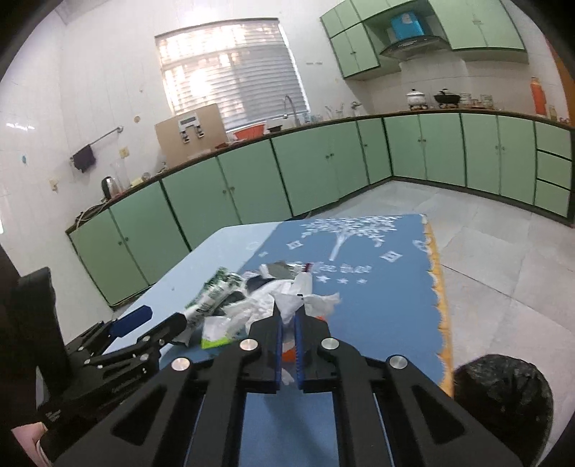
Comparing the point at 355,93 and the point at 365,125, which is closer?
the point at 365,125

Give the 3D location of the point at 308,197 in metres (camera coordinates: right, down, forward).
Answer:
(0.183, -0.407, 1.867)

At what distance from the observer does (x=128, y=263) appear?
4.435 ft

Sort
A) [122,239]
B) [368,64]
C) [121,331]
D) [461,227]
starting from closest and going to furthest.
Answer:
[121,331] → [461,227] → [122,239] → [368,64]

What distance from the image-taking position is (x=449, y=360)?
0.507ft

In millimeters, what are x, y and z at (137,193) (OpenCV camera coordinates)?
(-1046, -363, 1251)

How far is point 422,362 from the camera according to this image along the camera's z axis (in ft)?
0.528

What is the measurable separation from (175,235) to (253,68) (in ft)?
6.118

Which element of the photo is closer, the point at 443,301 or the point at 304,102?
the point at 443,301

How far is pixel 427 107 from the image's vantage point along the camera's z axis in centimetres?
168.9

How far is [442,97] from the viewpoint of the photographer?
1.357m

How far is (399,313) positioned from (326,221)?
0.962 feet

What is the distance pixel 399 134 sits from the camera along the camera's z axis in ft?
6.278

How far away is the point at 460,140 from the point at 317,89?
1.688m

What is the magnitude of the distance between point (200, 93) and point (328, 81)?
5.032 ft

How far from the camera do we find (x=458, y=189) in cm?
159.1

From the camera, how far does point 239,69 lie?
66.89 inches

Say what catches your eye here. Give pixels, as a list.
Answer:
- black bin bag (503, 388)
